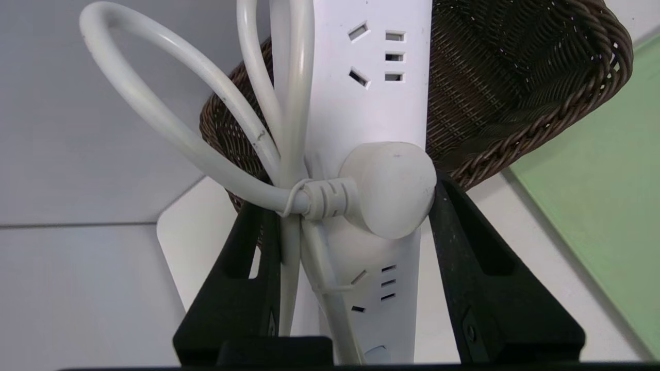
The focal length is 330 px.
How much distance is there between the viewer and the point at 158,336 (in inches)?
16.29

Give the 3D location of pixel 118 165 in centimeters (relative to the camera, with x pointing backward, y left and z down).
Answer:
(-36.9, 23.6, -2.5)

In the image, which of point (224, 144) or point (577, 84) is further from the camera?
point (224, 144)

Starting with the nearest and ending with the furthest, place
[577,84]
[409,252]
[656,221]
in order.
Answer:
[409,252]
[577,84]
[656,221]

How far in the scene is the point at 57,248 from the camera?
0.380 m

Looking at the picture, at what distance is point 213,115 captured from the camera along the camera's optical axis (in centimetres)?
31.6

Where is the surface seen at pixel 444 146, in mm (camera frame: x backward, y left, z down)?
(-324, -112, -40)

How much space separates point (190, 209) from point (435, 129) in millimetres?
339

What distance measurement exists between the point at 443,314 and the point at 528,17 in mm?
265

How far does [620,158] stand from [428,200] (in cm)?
25.9

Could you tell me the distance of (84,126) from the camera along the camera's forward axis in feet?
1.009

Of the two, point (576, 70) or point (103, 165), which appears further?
point (103, 165)

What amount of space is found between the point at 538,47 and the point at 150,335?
1.662ft

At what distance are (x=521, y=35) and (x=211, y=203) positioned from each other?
0.391 metres

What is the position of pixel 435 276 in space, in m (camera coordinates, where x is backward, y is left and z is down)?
(-0.326, -0.104, 0.088)

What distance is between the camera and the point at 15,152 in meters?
0.295

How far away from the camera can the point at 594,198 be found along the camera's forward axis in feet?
0.916

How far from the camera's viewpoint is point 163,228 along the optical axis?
48.1 cm

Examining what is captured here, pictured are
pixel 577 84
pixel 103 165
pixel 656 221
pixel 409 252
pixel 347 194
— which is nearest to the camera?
pixel 347 194

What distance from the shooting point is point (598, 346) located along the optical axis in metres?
0.270

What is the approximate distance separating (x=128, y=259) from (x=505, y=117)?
18.67 inches

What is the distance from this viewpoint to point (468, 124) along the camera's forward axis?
0.317 meters

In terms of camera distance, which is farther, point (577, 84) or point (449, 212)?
point (577, 84)
